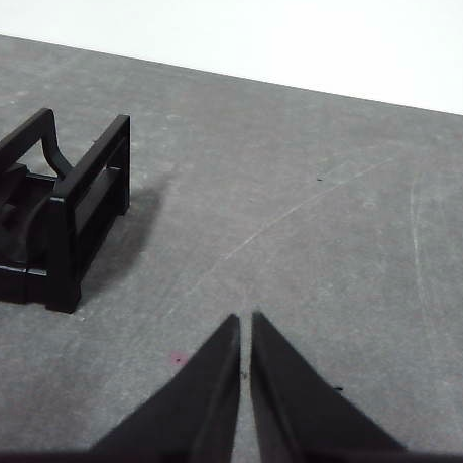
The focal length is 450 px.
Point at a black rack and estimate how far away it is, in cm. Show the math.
Position in the image: (4, 231)
Edges: (4, 300), (26, 121)
Size in the image = √((26 - 4)² + (300 - 121)²) = 180 px
Physical size ≈ 11.2 cm
Depth = focal length × physical size / size in the image = 450 × 11.2 / 180 = 28.0 cm
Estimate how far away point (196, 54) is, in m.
0.685
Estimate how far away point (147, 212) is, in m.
0.366
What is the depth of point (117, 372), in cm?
24.0
